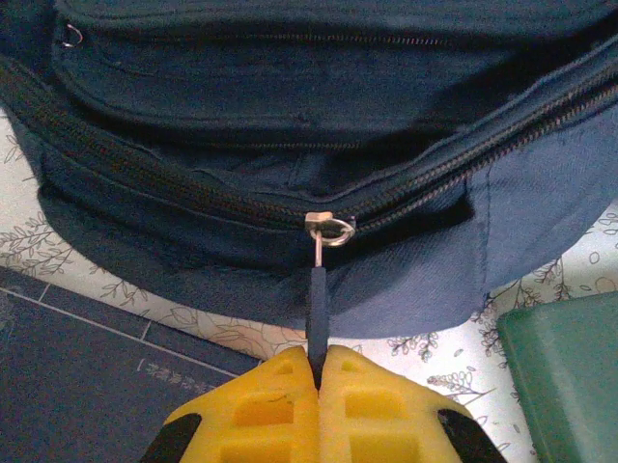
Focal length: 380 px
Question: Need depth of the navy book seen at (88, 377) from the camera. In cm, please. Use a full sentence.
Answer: The navy book seen at (88, 377) lies at roughly 14.8 cm from the camera.

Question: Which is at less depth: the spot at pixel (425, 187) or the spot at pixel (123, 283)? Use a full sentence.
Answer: Between the spot at pixel (425, 187) and the spot at pixel (123, 283), the lens is nearest to the spot at pixel (425, 187).

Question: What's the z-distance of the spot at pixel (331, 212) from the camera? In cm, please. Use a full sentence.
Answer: From the lens, the spot at pixel (331, 212) is about 9.6 cm away.

